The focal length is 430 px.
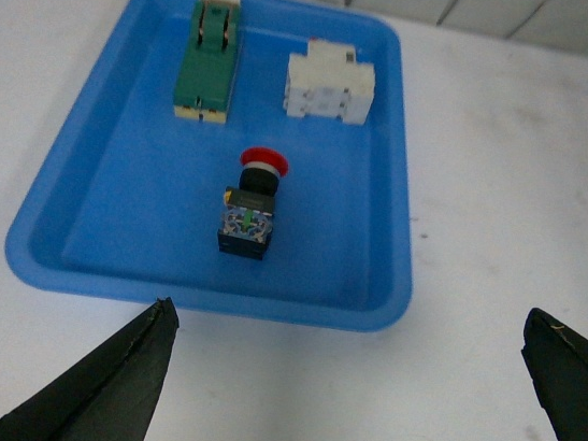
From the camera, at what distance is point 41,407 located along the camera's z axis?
2.64 inches

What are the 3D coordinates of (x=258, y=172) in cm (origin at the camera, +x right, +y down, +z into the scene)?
(-2.6, -3.5, 31.4)

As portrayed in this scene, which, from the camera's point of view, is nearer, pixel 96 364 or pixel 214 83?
pixel 96 364

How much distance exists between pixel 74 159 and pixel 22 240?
70 mm

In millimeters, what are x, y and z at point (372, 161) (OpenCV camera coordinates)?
(68, -51, 369)

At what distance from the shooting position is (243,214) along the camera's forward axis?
296mm

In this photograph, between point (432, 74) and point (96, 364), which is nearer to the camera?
point (96, 364)

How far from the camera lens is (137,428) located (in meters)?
0.085

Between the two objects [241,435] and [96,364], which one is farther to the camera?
[241,435]

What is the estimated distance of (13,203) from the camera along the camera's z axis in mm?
314

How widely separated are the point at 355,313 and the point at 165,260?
0.137 meters

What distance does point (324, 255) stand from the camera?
0.323 metres

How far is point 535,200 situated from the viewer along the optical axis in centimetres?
38.0

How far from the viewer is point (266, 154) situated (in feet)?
1.046

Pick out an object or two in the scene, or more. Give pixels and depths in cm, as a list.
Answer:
- blue tray (91, 165): 32.7 cm
- button (249, 207): 29.9 cm
- white block component (329, 83): 36.6 cm
- green-and-cream oblong component (210, 62): 37.2 cm

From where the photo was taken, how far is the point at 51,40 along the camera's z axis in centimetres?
40.0

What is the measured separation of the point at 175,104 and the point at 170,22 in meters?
0.130

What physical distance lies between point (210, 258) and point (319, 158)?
130 mm
